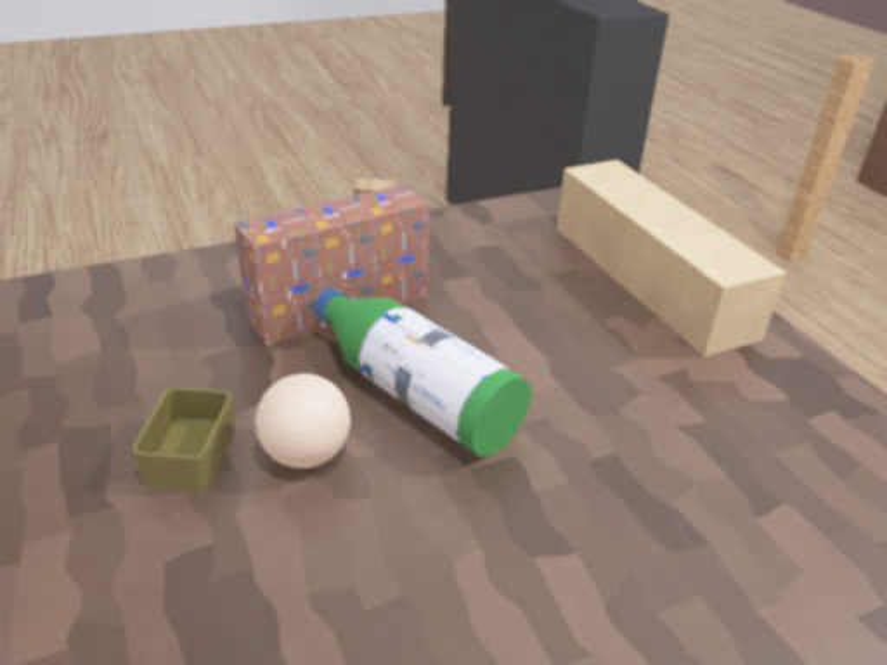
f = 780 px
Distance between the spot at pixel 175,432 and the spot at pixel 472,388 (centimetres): 23.0
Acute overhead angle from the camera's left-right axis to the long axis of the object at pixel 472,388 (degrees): 45
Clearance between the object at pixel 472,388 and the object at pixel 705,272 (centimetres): 19.4
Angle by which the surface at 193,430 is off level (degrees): 0
